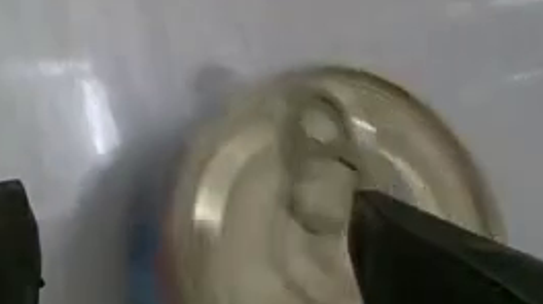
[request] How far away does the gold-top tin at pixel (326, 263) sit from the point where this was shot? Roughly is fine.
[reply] Somewhere near 0.15 m.
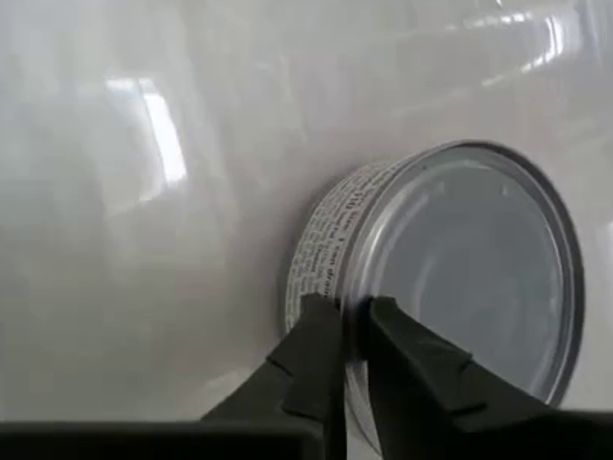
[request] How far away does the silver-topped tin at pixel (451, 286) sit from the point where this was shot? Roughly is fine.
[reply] Somewhere near 0.11 m.
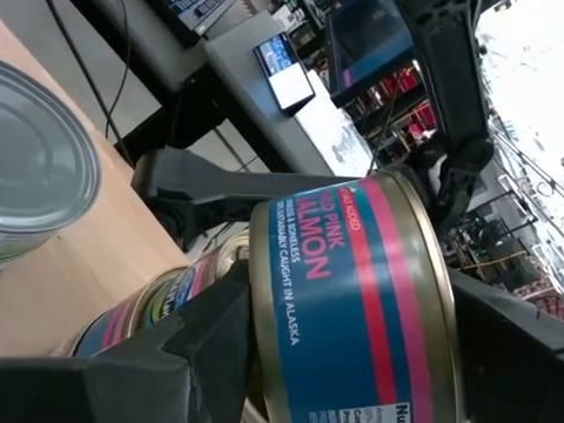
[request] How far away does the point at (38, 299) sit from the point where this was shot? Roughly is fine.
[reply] Somewhere near 0.20 m.
